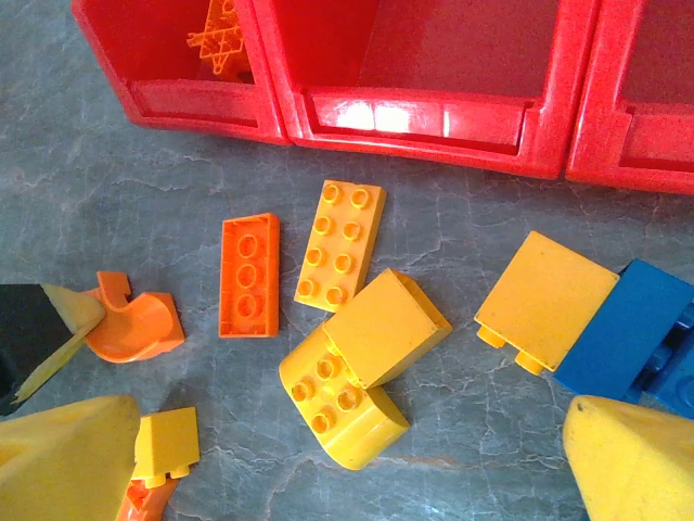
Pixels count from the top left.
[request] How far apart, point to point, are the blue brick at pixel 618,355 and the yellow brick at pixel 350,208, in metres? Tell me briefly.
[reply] Somewhere around 0.13 meters.
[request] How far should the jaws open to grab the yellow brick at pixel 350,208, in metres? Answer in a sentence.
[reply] My estimate is 0.03 meters.
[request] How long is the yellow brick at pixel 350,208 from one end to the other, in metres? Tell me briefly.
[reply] 0.06 meters or so.
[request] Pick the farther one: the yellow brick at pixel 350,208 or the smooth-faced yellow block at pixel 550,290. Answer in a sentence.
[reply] The more distant is the yellow brick.
